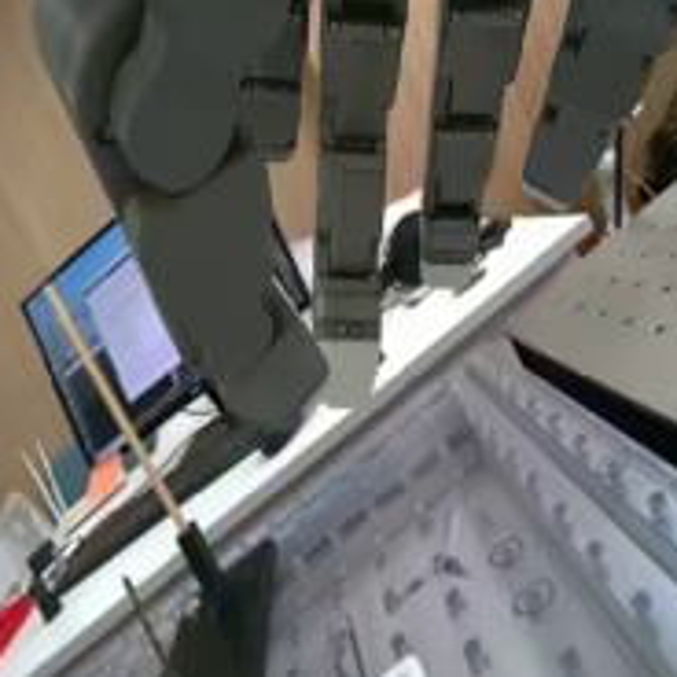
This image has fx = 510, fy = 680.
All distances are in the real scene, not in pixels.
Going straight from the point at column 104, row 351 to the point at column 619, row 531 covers 1.054 m.
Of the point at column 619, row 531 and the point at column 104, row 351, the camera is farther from the point at column 104, row 351.
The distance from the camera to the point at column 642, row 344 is 0.248 m.
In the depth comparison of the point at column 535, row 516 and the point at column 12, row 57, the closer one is the point at column 535, row 516.
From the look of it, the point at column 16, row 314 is 2.755 m from the camera.
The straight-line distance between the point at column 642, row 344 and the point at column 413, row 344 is 0.471 m.
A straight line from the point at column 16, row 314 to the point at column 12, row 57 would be 1.015 m long.
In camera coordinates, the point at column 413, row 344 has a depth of 0.717 m.
